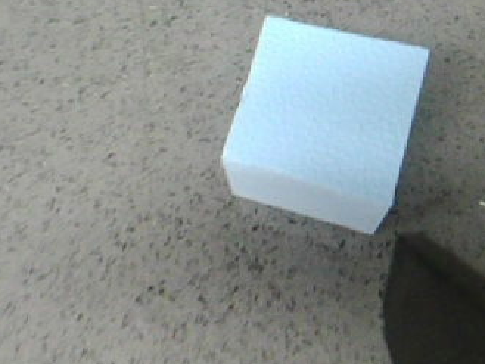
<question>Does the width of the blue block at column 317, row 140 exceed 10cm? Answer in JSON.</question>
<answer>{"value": false}</answer>
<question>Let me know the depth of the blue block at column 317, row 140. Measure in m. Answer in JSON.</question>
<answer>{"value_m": 0.256}</answer>
